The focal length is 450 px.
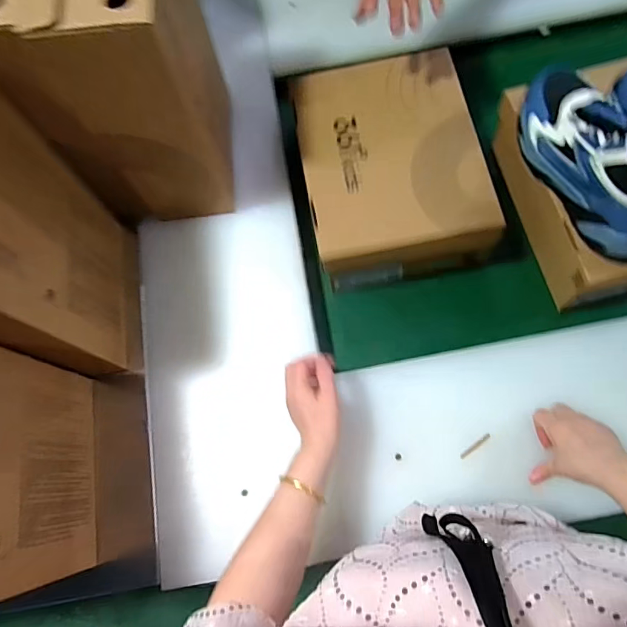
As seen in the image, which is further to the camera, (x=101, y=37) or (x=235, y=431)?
(x=235, y=431)

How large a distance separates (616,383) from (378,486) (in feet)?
1.160

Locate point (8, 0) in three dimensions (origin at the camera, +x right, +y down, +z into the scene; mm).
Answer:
(-282, -290, 459)

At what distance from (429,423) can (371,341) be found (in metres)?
0.152

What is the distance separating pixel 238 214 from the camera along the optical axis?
0.713 m

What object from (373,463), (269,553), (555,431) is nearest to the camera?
(269,553)

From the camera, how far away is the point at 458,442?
56.9 cm

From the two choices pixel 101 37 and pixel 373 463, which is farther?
pixel 373 463

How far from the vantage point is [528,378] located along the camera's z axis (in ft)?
1.972

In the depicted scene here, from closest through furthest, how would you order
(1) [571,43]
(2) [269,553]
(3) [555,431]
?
(2) [269,553] < (3) [555,431] < (1) [571,43]

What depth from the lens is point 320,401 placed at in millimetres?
525

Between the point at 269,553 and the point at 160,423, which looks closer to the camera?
the point at 269,553

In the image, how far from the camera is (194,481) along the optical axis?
0.596 meters

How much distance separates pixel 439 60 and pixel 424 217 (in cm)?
26.3

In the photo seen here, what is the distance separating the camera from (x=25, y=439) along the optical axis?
1.602ft

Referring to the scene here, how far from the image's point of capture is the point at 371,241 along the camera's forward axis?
602mm

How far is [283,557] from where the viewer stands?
431 mm

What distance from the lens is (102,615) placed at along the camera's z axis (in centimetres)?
123.9

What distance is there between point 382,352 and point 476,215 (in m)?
0.232

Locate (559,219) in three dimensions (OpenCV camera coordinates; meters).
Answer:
(0.326, -0.123, 0.582)

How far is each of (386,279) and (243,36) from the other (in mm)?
505

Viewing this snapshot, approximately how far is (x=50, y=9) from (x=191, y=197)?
9.61 inches

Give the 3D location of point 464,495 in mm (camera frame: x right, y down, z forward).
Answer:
(194, 233, 545)
